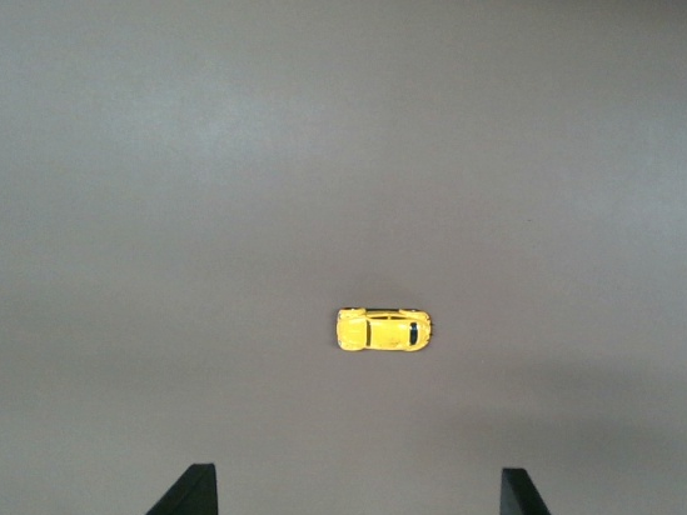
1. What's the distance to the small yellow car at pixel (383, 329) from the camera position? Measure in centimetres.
~52.8 centimetres
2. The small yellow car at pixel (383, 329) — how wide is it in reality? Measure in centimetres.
~4.6 centimetres
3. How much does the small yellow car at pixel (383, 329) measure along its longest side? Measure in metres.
~0.106 metres
